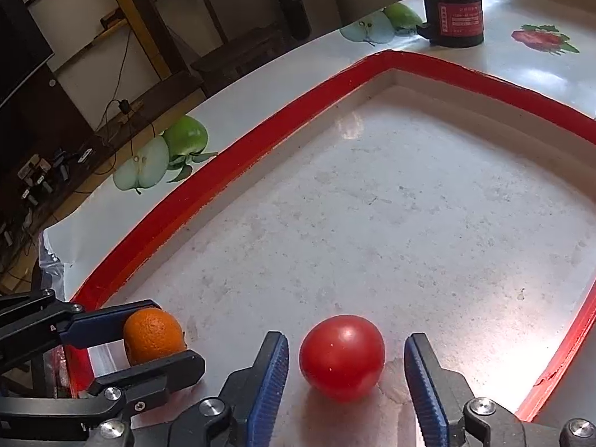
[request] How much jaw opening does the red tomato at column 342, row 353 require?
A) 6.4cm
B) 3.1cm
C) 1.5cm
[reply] B
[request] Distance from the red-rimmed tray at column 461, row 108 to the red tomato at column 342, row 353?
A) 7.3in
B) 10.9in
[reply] A
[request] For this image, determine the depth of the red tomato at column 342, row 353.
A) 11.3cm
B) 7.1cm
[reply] A
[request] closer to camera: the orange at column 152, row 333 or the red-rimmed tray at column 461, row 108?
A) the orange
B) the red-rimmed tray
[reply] A
